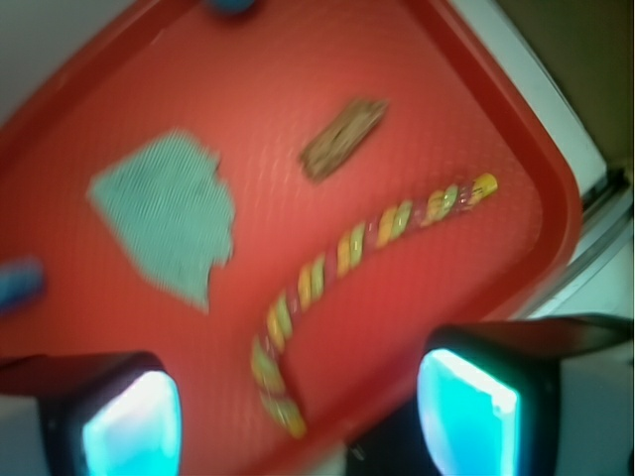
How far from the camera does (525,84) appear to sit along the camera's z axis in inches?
8.06

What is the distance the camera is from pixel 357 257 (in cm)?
20.2

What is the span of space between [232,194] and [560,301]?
229 millimetres

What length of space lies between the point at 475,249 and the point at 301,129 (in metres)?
0.136

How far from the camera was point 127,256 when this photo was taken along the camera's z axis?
21.0cm

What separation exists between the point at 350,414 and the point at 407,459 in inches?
1.83

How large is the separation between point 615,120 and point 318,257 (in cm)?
20.9

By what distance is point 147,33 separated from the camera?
203 millimetres

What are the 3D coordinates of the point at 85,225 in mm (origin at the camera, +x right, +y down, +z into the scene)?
(-143, -11, 210)

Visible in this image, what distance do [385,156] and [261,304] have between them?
0.405 ft

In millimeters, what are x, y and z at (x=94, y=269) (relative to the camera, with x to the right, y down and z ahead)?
(-137, 18, 211)

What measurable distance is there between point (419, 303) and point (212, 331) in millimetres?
135

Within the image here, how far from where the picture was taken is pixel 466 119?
204 mm

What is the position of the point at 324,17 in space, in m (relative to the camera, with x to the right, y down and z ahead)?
(0.015, -0.144, 0.202)

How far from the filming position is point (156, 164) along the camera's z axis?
0.668ft

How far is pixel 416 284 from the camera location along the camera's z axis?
209mm

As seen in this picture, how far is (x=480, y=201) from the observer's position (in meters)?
0.205

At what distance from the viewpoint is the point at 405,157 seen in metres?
0.206
